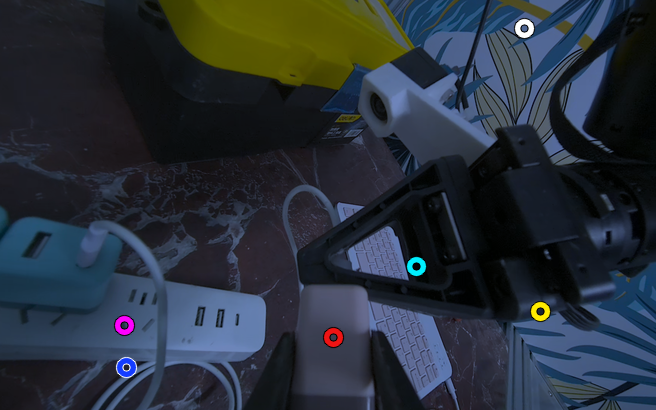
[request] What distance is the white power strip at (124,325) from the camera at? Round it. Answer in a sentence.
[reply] From the look of it, the white power strip at (124,325) is 16 centimeters from the camera.
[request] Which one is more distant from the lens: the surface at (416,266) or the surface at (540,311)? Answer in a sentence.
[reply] Looking at the surface at (416,266) and the surface at (540,311), the one further back is the surface at (416,266).
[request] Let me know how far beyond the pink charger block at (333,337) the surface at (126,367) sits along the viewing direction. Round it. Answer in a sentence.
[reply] Along the optical axis, the surface at (126,367) lies beyond the pink charger block at (333,337) by 8 centimeters.
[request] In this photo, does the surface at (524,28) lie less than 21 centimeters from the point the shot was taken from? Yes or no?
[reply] No.
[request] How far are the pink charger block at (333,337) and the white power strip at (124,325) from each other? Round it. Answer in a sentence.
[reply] The direct distance between the pink charger block at (333,337) and the white power strip at (124,325) works out to 14 centimeters.
